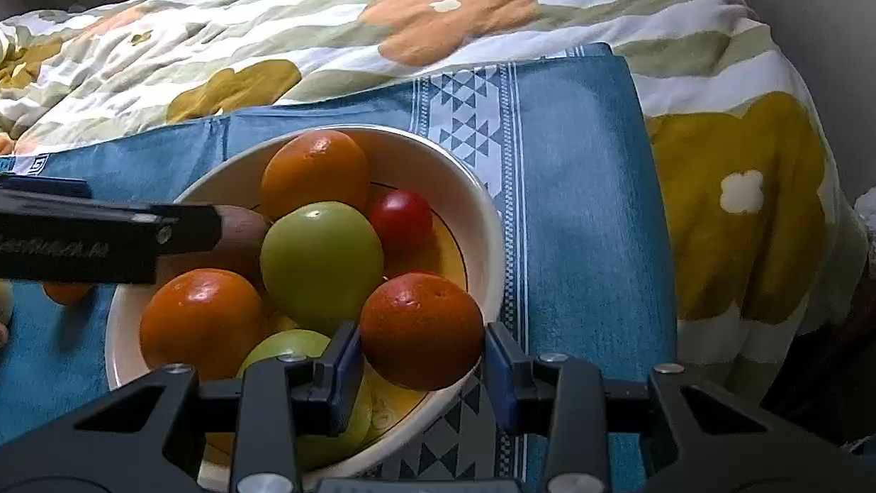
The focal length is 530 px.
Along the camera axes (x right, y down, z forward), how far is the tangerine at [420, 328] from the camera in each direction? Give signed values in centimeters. 0.1, 2.9, 12.8
